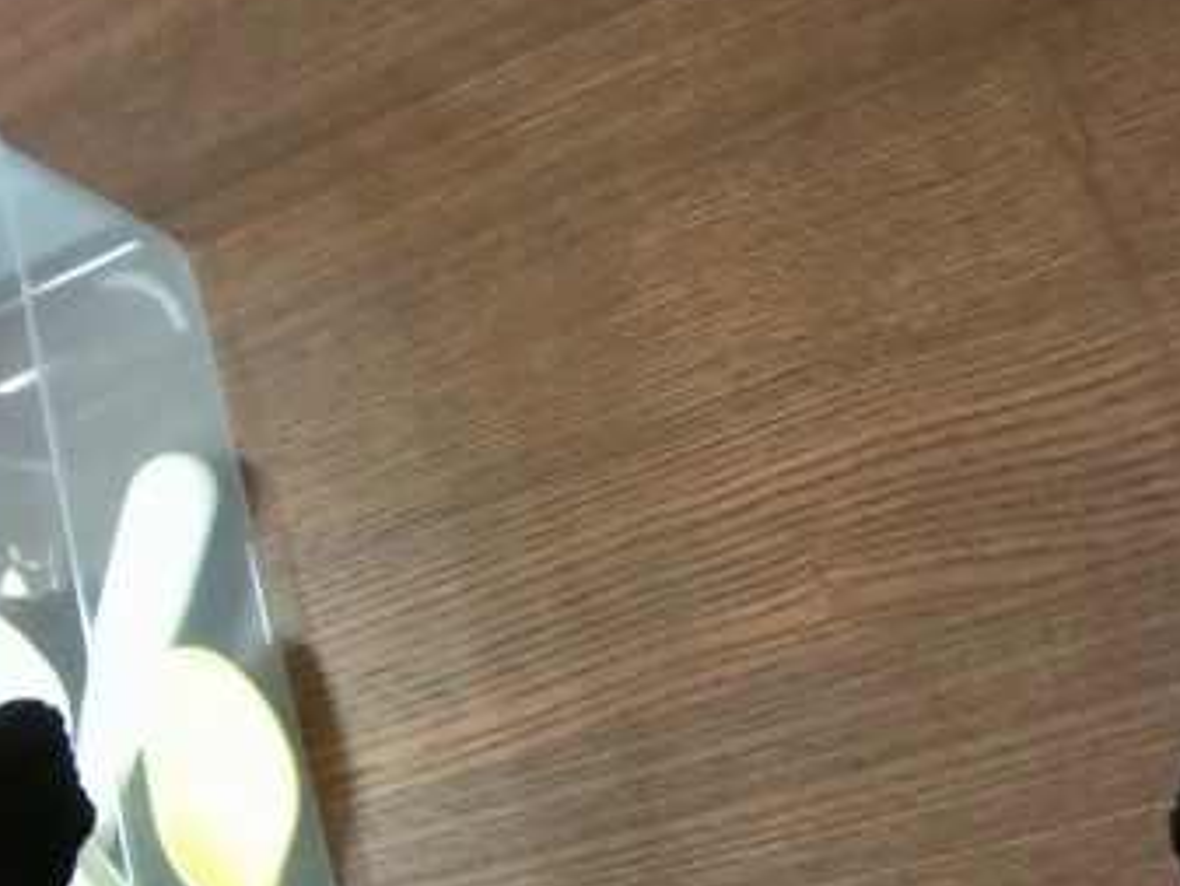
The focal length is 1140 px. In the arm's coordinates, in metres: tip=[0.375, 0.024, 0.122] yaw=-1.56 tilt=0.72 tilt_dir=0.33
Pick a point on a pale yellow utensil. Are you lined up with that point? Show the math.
Pale yellow utensil: at (222, 754)
Spot straight below the gripper: (812, 689)
Error right in the image ~ -0.121 m
Error up in the image ~ -0.015 m
Image right, in the arm's axes = (cos(yaw), sin(yaw)) = (cos(-1.56), sin(-1.56)) = (0.011, -1.000)
Image up, in the arm's axes = (-sin(yaw), cos(yaw)) = (1.000, 0.011)
Move = error right * image right + error up * image up = -0.121 * (0.011, -1.000) + (-0.015) * (1.000, 0.011) = (-0.016, 0.121) m
Target = tip + move = (0.375, 0.024) + (-0.016, 0.121) = (0.359, 0.145) m
Distance to move = sqrt((-0.016)**2 + 0.121**2) = 0.122 m
Lined up (within 0.02 m)? 0.122 >= 0.02, so no
